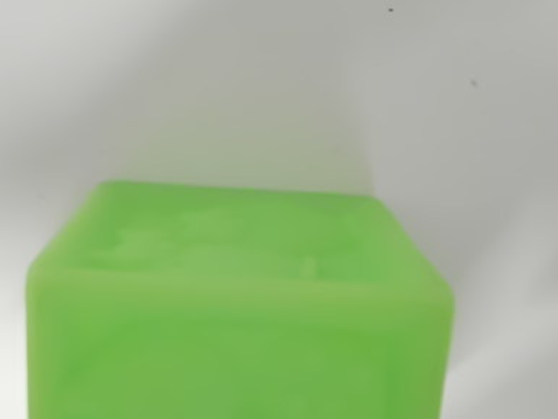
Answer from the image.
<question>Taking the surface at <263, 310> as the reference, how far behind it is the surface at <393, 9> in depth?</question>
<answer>Roughly 4.4 centimetres.</answer>
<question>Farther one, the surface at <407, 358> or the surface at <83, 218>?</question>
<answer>The surface at <83, 218>.</answer>
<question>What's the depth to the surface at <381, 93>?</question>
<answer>Roughly 13.9 centimetres.</answer>
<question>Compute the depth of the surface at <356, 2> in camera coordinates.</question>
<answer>Roughly 13.5 centimetres.</answer>
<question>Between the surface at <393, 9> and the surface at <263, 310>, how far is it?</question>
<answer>Roughly 6.9 centimetres.</answer>
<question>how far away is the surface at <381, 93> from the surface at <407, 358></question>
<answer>Roughly 6.1 centimetres.</answer>
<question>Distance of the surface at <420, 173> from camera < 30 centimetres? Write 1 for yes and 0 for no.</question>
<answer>1</answer>
